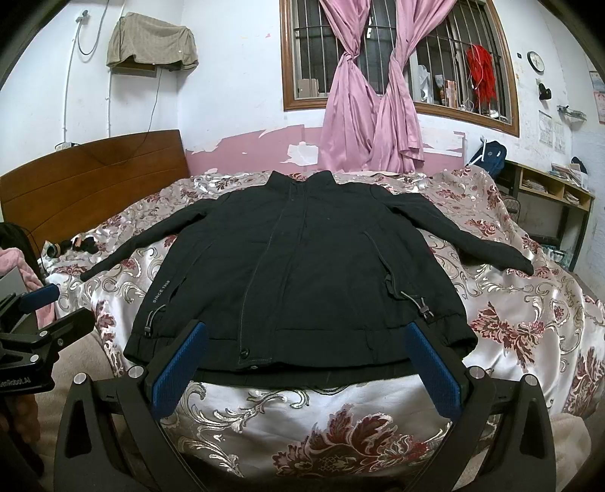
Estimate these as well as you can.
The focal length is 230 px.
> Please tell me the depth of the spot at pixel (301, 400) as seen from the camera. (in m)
0.210 meters
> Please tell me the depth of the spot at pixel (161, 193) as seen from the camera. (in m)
1.205 meters
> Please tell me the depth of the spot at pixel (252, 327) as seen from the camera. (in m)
0.242 meters
